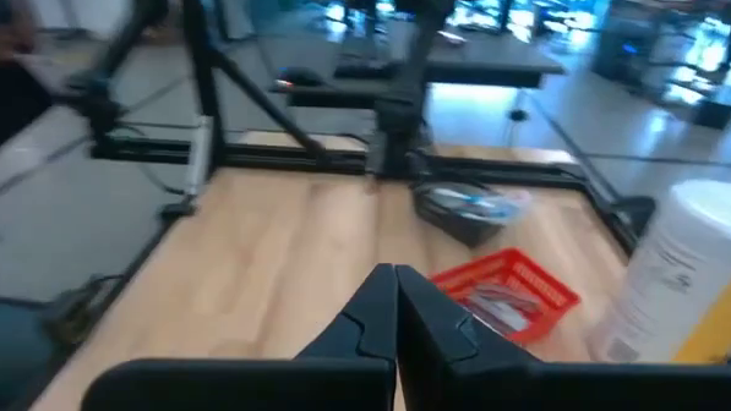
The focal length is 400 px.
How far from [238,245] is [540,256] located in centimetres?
46.2

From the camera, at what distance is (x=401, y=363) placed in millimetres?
89

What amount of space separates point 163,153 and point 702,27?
510.8 cm

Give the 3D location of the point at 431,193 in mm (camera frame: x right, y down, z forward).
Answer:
(108, -19, 657)

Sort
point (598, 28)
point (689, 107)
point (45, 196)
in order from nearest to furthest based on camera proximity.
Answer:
point (45, 196) → point (689, 107) → point (598, 28)

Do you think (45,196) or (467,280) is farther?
(45,196)

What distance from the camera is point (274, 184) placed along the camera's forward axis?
75.3cm

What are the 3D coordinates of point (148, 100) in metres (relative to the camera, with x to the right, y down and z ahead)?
(-1.824, -0.881, 3.324)

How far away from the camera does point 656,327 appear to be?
0.379m

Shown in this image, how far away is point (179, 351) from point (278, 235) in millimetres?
228

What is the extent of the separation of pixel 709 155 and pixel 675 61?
6.044 feet

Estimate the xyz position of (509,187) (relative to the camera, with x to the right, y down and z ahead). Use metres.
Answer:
(0.282, -0.035, 0.780)

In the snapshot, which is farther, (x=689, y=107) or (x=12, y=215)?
(x=689, y=107)

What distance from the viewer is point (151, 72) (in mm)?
3885

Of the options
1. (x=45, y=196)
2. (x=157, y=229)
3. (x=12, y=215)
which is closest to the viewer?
(x=157, y=229)

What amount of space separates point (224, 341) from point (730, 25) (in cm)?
519.5

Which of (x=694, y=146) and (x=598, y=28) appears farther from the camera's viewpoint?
(x=598, y=28)

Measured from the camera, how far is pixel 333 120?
1.049 metres

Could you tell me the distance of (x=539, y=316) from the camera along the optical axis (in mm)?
499

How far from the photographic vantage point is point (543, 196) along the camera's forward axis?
0.760 m

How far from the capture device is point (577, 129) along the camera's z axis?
10.692 ft

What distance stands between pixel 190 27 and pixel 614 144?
3.232 meters

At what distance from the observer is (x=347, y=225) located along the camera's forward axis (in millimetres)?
651
